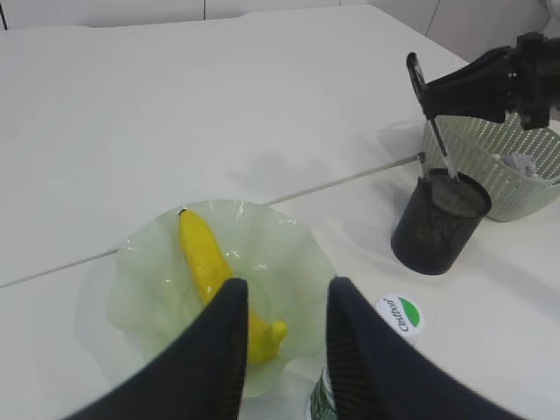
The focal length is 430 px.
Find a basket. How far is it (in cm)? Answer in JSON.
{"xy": [523, 201], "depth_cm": 58.0}
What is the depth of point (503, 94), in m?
0.404
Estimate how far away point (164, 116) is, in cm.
69.6
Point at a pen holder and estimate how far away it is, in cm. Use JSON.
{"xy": [429, 229], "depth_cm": 48.9}
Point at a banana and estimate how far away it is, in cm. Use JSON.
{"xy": [208, 267], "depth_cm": 43.9}
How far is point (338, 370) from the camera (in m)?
0.102
